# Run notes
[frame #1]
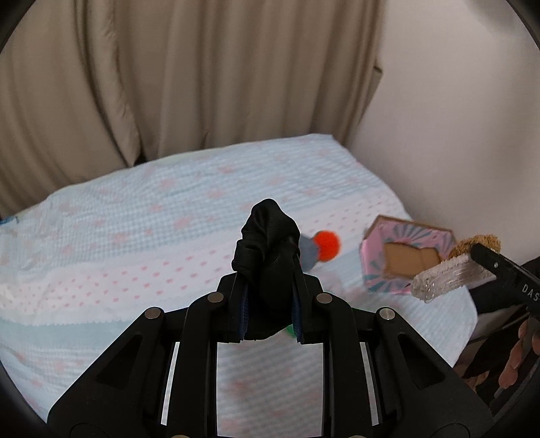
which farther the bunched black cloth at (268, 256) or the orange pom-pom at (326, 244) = The orange pom-pom.
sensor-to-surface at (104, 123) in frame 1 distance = 535 millimetres.
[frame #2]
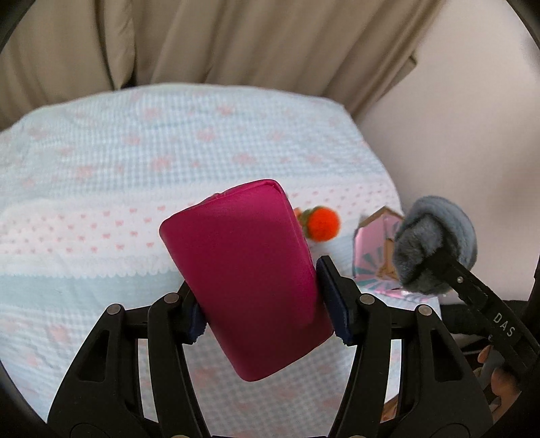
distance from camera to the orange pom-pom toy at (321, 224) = 443 millimetres.
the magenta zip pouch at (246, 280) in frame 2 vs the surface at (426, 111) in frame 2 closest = The magenta zip pouch at (246, 280) in frame 2.
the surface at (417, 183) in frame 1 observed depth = 704 millimetres.
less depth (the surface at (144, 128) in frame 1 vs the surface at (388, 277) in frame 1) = The surface at (388, 277) in frame 1.
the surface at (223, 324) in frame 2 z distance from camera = 82 millimetres.
